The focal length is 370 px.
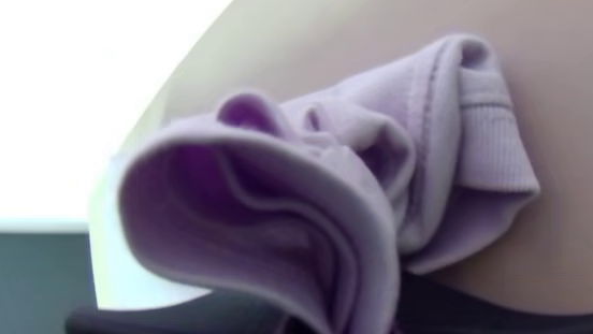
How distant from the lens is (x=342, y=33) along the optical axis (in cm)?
13.1

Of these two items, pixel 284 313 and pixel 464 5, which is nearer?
pixel 284 313

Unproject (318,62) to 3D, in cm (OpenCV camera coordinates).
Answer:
(0.8, -4.1, 14.0)

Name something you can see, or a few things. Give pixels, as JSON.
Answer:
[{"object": "t-shirt", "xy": [258, 213]}]

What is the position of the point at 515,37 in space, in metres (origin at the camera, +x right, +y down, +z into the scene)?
(0.056, -0.034, 0.080)

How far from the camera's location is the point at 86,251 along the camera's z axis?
5.115ft

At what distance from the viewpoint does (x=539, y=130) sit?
0.073 metres

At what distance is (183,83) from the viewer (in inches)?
10.19

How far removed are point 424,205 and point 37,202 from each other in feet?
3.206

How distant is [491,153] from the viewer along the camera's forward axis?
0.071 m

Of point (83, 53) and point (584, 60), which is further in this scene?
point (83, 53)

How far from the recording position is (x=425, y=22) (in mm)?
102

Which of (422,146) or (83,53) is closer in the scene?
(422,146)

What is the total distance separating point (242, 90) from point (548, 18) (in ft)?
0.480

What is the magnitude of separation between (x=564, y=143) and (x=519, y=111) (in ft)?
0.045

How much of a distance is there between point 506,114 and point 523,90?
1.2 cm

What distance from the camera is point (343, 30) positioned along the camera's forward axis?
130mm

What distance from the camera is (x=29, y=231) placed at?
1373 mm
